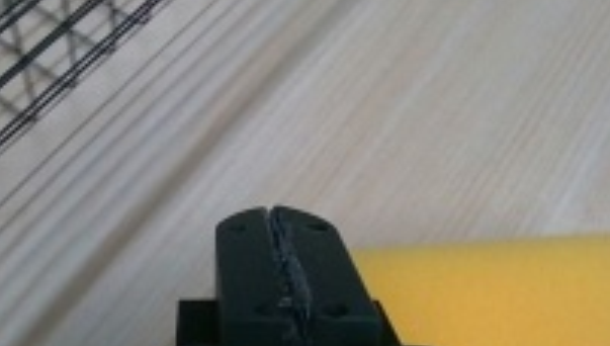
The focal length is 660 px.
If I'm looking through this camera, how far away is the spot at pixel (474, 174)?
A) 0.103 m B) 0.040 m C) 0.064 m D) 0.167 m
D
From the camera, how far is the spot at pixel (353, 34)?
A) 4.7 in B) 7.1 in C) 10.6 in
B
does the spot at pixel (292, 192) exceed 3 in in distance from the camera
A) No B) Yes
B
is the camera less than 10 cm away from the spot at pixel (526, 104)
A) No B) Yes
A
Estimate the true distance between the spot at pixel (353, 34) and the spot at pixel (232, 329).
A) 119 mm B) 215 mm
A
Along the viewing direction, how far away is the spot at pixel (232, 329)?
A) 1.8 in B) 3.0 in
B
